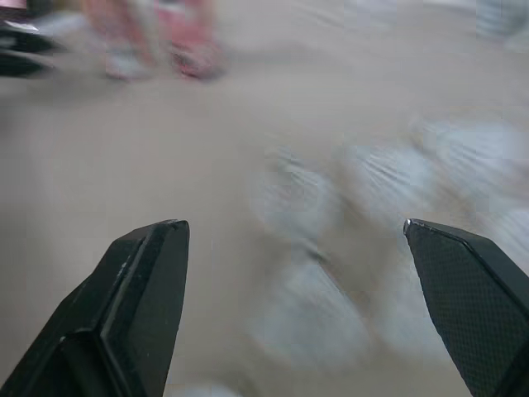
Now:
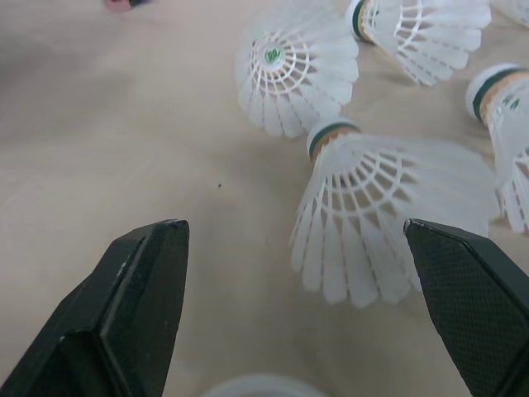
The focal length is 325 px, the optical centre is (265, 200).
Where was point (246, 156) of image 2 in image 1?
[251, 243]
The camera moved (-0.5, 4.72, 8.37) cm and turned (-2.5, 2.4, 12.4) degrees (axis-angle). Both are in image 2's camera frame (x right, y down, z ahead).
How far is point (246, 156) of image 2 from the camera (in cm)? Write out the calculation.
Same point in image 1: (251, 243)
Lens distortion: small
Corrected for the turn = (251, 243) rotated by (2.5, -2.4, -12.4) degrees = (246, 232)
Shift in y = 232 - 156 = 76 px
Pixels from centre = 232 - 200 = 32 px
Depth = (focal length * move down - pixels from centre * move ahead) / shift = (325 * 4.72 - 32 * 8.37) / 76 = (1534 - 267.84) / 76 = 1266.16 / 76 = 16.7 cm
